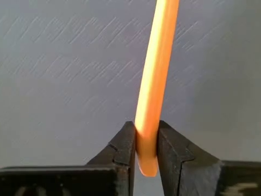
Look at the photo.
Could you estimate how far point x=119, y=29 is from the camera (centimeters)?
Answer: approx. 10.3 cm
Find the depth of the fork at x=154, y=81. [centimeters]
Answer: approx. 8.9 cm
Distance from camera: which is greater, point x=48, y=39 or point x=18, y=146?
Answer: point x=18, y=146
Tell me the distance between the camera and point x=83, y=97. [centimeters]
Answer: approx. 12.2 cm
